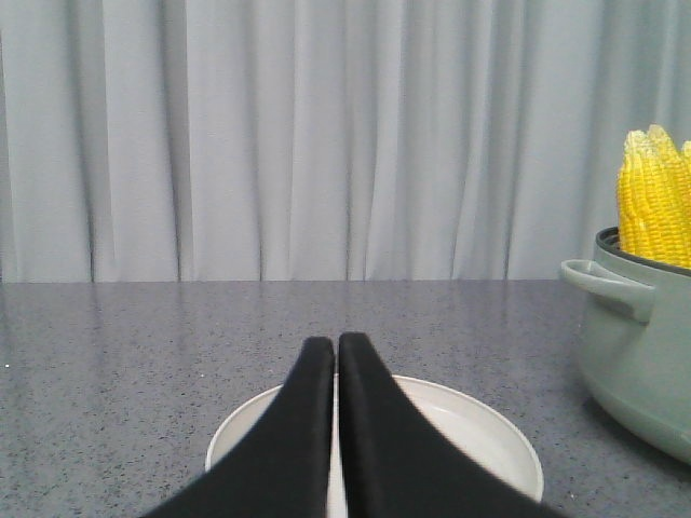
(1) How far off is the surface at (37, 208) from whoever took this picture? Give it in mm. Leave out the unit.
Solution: 761
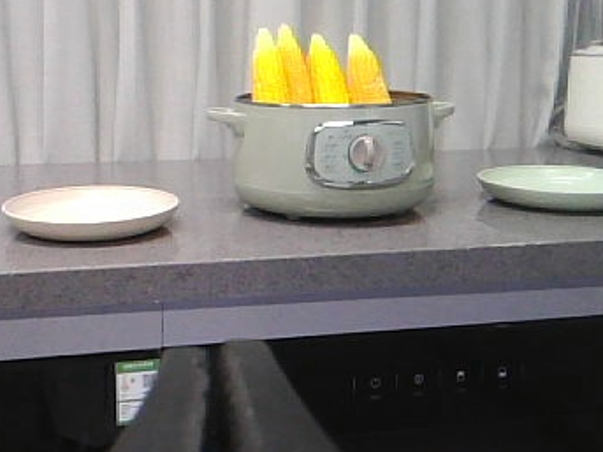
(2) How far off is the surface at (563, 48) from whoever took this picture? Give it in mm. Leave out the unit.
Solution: 1565
